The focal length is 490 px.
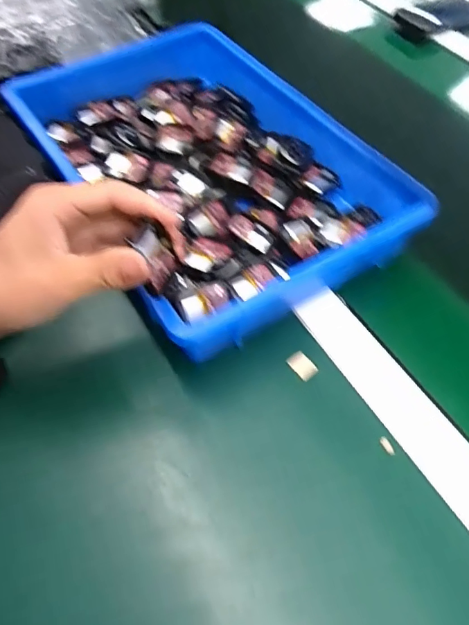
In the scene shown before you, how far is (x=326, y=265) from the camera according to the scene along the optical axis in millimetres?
383

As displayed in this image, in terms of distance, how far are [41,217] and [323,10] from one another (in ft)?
5.60

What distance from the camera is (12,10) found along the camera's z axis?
1.576 ft

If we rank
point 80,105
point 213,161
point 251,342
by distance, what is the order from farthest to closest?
point 80,105 → point 213,161 → point 251,342

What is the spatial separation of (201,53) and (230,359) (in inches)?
15.35

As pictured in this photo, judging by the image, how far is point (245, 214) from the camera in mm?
433

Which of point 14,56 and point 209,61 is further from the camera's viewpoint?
point 209,61

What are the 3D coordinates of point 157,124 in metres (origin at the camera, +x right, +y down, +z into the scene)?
(-0.079, -0.193, 0.499)

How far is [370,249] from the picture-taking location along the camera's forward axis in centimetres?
38.3

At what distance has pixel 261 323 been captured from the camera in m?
0.39

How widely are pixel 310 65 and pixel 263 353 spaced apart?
3.691 feet

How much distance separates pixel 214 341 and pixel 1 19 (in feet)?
1.31

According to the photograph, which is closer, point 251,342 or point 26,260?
point 26,260

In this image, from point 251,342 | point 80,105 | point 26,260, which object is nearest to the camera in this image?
point 26,260

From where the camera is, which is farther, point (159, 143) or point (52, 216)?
point (159, 143)

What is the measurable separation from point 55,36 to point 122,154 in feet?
0.50

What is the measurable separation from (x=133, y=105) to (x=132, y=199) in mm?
287

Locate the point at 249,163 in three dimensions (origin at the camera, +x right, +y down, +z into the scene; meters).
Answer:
(0.014, -0.145, 0.476)

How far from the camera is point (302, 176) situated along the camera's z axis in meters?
0.48

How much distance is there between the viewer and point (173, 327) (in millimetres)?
329

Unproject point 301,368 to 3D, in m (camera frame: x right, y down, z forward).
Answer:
(0.053, 0.044, 0.381)

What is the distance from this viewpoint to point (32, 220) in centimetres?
28.9

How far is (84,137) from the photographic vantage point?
0.50m
